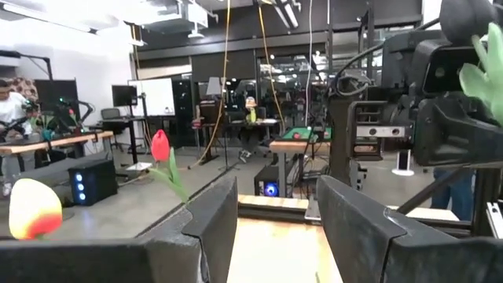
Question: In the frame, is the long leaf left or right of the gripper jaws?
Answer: left

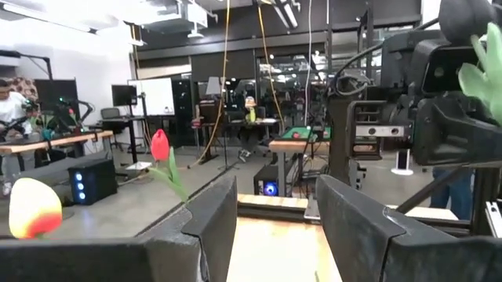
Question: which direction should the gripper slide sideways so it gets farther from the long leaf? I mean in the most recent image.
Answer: right

